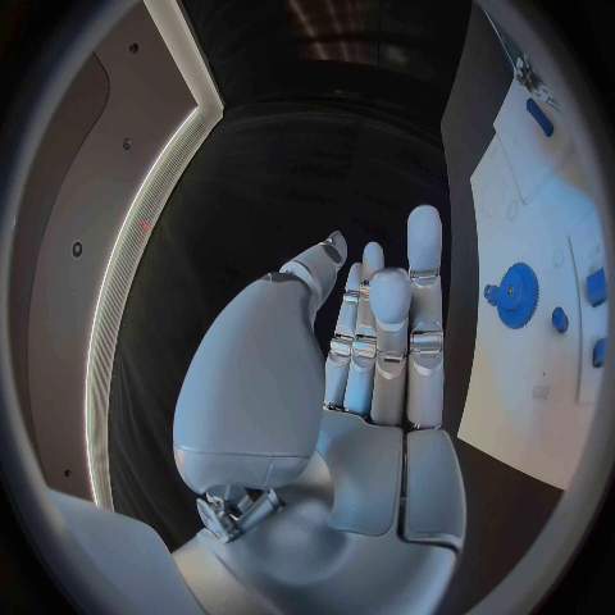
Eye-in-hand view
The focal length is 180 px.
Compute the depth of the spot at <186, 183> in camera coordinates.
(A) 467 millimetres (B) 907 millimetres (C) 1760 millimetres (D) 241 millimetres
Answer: B
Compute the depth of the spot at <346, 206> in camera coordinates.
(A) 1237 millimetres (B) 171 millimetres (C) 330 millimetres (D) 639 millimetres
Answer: D
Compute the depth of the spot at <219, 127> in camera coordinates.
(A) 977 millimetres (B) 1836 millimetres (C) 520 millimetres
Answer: A
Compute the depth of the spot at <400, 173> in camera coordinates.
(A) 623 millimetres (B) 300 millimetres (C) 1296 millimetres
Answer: A
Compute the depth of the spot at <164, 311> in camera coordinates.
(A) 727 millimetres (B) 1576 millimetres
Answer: A
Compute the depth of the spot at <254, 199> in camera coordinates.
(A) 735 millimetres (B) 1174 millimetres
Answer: A
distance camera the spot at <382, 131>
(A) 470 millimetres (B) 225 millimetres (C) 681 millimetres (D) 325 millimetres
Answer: C
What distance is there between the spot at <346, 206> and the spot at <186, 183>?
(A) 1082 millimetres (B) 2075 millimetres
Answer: A
